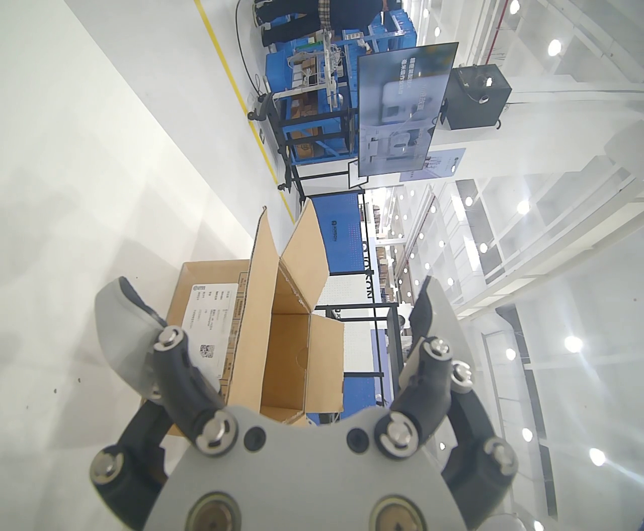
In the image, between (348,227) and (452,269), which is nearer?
(348,227)

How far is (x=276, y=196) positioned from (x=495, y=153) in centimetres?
304.3

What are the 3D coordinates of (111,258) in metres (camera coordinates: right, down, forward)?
(-0.226, -0.013, 0.268)

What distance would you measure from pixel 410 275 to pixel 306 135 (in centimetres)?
456.7

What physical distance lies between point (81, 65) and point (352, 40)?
4452 millimetres

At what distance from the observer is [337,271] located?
3.58 metres

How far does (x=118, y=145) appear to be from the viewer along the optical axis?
279 millimetres

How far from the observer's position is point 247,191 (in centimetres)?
212.7

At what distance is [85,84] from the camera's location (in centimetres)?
23.6

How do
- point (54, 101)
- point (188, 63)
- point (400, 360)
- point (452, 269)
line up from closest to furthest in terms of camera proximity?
point (54, 101), point (400, 360), point (188, 63), point (452, 269)

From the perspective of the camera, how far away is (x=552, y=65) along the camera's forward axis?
3002 millimetres

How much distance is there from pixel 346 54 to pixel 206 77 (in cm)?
260.9

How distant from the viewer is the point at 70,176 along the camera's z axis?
22.6cm

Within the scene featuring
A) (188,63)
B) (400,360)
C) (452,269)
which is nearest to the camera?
(400,360)

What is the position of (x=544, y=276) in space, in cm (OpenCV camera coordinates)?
(429.8, 12.6, 412.9)

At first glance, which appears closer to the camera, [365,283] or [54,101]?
[54,101]

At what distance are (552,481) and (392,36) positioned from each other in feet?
25.46

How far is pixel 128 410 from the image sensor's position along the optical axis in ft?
0.90

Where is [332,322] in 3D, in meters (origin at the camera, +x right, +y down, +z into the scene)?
(0.068, 0.142, 0.651)

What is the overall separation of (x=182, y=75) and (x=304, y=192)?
290.6 cm

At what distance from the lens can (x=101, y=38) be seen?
0.86 m

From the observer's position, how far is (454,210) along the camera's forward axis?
531.8cm

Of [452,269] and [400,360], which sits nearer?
[400,360]
